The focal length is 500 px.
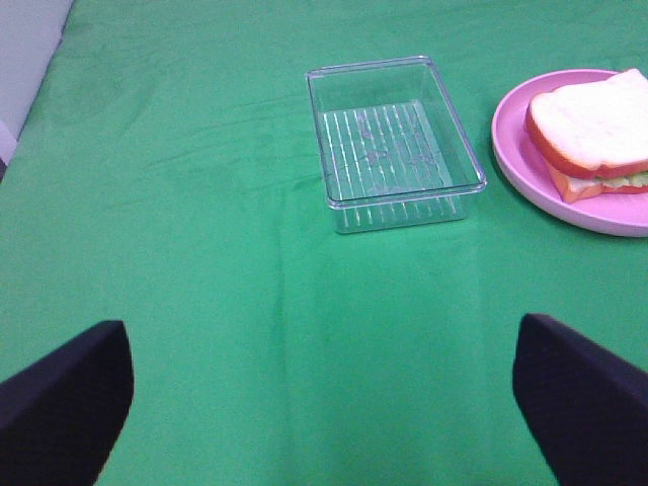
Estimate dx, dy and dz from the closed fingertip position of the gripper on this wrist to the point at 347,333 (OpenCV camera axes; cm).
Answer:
(2.0, 5.6, 26.6)

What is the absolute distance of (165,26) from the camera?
687 millimetres

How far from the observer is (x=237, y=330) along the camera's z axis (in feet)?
1.292

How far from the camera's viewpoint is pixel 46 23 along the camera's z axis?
2.112 ft

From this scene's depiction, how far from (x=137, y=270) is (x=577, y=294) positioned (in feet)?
1.195

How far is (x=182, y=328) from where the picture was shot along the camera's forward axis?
397mm

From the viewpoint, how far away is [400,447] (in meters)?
0.334

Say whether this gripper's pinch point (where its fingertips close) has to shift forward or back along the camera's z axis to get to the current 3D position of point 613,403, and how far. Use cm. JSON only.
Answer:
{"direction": "back", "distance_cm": 3.5}

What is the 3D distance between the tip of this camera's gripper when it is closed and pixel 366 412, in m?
0.252

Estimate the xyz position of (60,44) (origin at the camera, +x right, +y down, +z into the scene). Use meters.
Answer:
(-0.348, -0.235, 0.671)

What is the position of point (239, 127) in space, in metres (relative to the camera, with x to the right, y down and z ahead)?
(-0.091, -0.103, 0.548)

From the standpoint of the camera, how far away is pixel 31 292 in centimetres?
42.6

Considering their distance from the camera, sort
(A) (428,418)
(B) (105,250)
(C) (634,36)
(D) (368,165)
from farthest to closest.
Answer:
(C) (634,36), (D) (368,165), (B) (105,250), (A) (428,418)

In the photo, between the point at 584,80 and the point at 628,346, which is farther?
the point at 584,80

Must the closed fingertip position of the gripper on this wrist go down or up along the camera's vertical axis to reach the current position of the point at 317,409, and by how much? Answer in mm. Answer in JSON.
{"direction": "down", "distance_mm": 101}

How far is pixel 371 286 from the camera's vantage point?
0.413m

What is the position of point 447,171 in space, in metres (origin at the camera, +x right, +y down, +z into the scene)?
(0.122, -0.048, 0.489)

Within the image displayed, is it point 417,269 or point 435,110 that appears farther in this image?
point 435,110

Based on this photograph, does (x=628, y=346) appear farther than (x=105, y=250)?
No

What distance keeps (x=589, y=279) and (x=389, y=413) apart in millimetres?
199

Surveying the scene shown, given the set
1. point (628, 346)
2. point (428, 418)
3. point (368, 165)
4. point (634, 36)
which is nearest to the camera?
point (428, 418)

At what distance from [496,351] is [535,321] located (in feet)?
0.924

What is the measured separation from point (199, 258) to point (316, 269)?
10.4 centimetres

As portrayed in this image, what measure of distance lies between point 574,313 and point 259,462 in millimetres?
258

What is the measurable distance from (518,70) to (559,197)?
20.1cm

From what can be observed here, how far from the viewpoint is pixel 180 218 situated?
470mm

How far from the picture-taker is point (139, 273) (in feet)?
1.421
